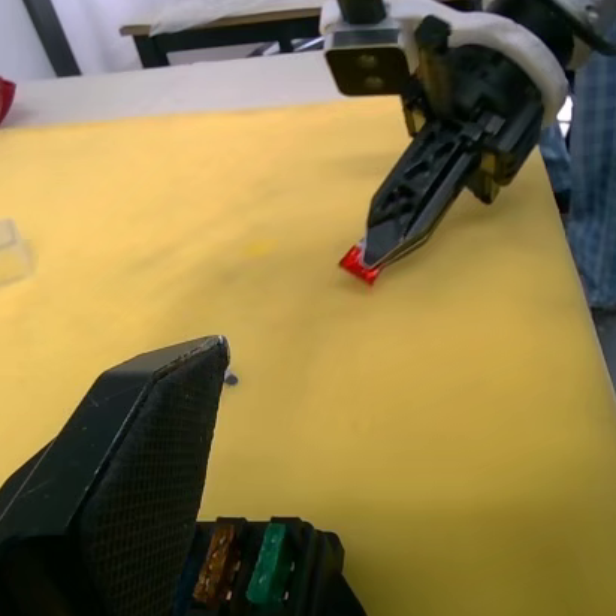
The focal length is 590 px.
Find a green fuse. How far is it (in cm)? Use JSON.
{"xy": [272, 568], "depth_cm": 14.2}
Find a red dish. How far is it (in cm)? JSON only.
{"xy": [0, 97], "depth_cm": 62.2}
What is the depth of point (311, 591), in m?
0.15
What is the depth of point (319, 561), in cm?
15.4
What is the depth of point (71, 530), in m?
0.06
